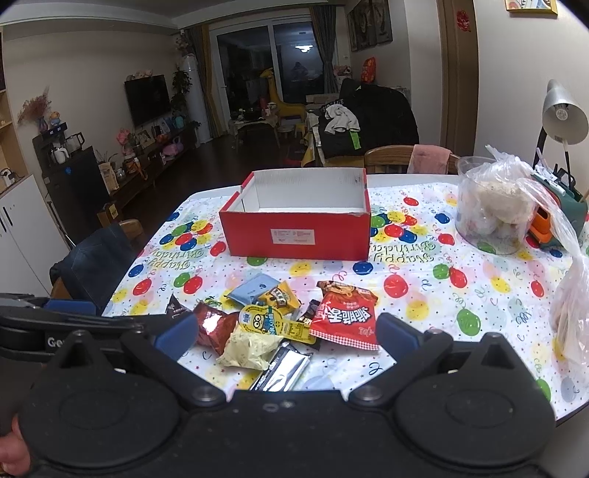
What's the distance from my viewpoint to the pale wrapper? Looking through the camera, the pale wrapper is about 34.0 cm away.
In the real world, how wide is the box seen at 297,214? Side to side, the width of the box seen at 297,214 is about 27.5 cm.
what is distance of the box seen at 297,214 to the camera Seen from the camera, the box seen at 297,214 lies at a depth of 46.9 cm.
